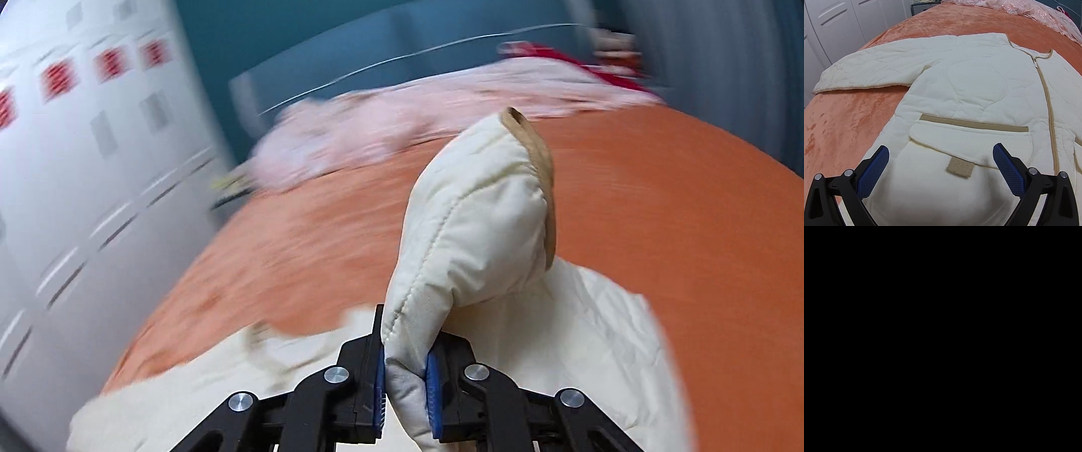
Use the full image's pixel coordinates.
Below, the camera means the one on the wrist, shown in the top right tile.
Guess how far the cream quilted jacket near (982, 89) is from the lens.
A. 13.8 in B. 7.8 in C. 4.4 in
B.
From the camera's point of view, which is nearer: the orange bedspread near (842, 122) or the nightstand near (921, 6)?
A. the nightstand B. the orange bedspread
B.
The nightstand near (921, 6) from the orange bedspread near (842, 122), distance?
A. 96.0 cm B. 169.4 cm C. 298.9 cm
B.
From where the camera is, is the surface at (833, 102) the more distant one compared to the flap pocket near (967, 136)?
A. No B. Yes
B.
